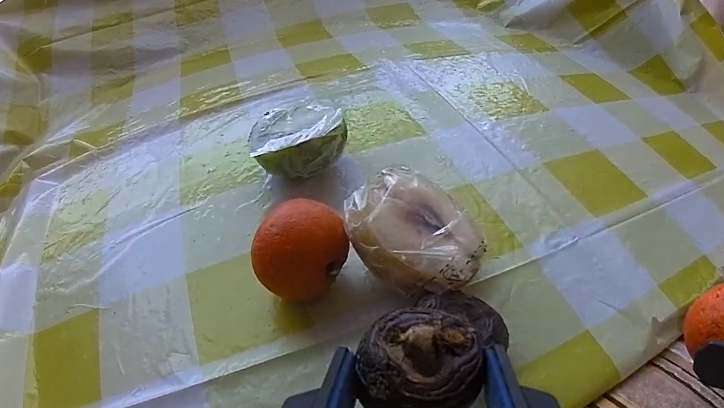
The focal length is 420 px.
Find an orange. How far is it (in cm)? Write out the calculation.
Pixel: (301, 243)
Edge pixels: (273, 293), (324, 204)
Apparent span = √((324 - 273)² + (293 - 204)²) = 103 px
True span ≈ 4.3 cm
Distance from the camera = focal length × true span / apparent span = 420 × 4.3 / 103 = 17.5 cm
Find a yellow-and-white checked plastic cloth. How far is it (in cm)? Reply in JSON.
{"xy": [76, 194], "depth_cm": 22.8}
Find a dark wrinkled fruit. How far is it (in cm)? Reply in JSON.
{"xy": [417, 360], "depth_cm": 11.1}
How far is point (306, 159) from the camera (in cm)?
21.6
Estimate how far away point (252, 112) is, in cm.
29.3
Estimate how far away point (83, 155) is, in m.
0.258
